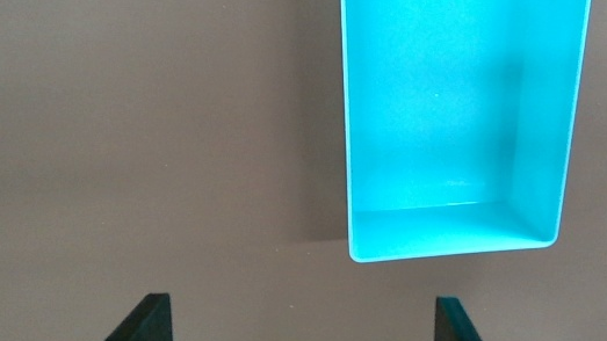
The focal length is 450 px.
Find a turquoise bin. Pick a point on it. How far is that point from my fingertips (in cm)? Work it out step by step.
Where the fingertips would meet: pixel (307, 306), depth ≈ 16.4 cm
Turquoise bin: pixel (464, 40), depth ≈ 53.4 cm
Ahead = object depth - fingertip depth = 53.4 - 16.4 = 37.0 cm
Right of the fingertips ≈ 16.3 cm
Down from the fingertips ≈ -18.3 cm
Total distance = sqrt(ahead^2 + right^2 + down^2) = sqrt(37.0^2 + 16.3^2 + (-18.3)^2) = 44.4 cm
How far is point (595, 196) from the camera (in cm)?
61.5
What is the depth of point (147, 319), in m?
0.131
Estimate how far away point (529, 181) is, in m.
0.553
